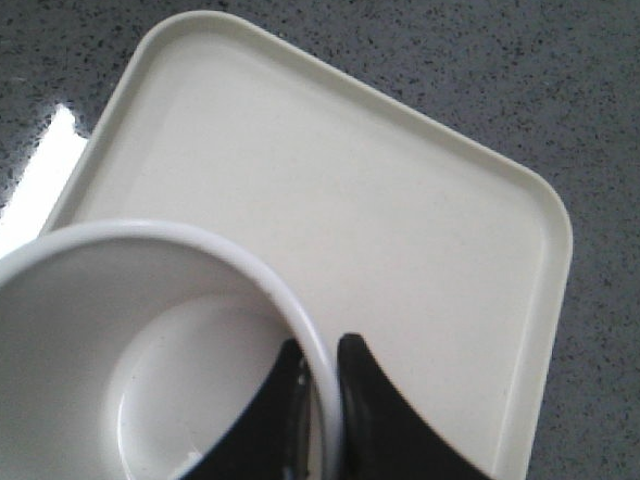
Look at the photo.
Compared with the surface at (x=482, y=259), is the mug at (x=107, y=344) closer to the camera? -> yes
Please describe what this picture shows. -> The picture shows a round, white, hollow vessel at the gripper, above a shallow off-white tray with rounded corners that rests on a grey surface.
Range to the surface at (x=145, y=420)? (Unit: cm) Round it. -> 16 cm.
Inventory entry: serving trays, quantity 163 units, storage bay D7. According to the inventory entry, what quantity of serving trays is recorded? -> 163 units
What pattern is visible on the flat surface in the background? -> Small dark speckles
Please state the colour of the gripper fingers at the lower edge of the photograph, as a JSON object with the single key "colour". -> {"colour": "black"}
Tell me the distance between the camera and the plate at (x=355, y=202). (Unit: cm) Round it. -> 25 cm.
